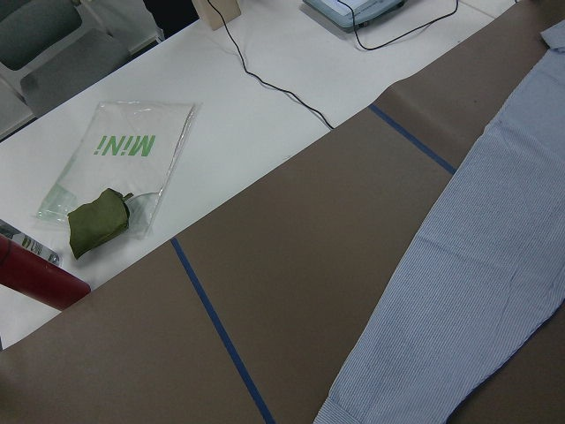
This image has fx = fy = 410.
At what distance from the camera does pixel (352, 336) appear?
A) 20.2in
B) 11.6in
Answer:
A
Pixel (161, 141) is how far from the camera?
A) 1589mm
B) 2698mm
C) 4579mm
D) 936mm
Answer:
D
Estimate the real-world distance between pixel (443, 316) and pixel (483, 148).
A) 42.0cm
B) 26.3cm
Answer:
B
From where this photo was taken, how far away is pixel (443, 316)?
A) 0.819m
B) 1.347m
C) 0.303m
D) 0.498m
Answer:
D
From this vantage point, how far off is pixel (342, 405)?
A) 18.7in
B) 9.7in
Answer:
A
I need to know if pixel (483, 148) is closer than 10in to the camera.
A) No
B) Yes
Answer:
A
